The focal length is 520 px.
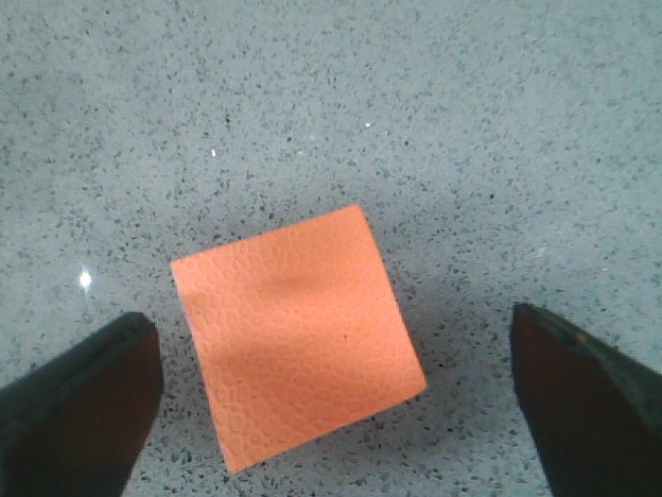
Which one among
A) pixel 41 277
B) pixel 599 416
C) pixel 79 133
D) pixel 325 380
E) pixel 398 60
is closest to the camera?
pixel 599 416

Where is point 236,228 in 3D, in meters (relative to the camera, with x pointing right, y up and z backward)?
(-0.040, 0.008, -0.219)

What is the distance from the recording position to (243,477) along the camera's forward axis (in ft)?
0.628

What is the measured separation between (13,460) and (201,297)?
8.5 centimetres

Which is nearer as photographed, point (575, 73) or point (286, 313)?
point (286, 313)

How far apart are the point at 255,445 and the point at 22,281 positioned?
0.126m

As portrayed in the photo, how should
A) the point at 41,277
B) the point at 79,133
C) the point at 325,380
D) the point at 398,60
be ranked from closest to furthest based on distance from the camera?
the point at 325,380 → the point at 41,277 → the point at 79,133 → the point at 398,60

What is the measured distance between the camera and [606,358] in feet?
0.265

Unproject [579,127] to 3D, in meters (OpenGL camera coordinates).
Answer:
(0.121, 0.059, -0.251)

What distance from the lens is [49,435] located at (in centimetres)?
7.0

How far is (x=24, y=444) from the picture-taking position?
0.066 meters

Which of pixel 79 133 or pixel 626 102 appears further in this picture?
pixel 626 102

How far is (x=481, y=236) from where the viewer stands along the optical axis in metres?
0.229

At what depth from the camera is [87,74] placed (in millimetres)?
236

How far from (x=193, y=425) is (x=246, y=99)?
0.142 meters

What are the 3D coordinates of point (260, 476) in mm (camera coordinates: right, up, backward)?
(-25, -81, -192)

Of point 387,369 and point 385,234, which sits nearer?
point 387,369

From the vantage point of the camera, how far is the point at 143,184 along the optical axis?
0.222 metres

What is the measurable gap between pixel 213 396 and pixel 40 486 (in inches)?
2.83

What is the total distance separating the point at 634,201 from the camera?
0.241 meters

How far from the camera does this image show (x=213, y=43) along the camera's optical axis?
248 mm

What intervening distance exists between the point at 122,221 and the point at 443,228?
0.136 meters

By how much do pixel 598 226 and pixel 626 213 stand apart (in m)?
0.016
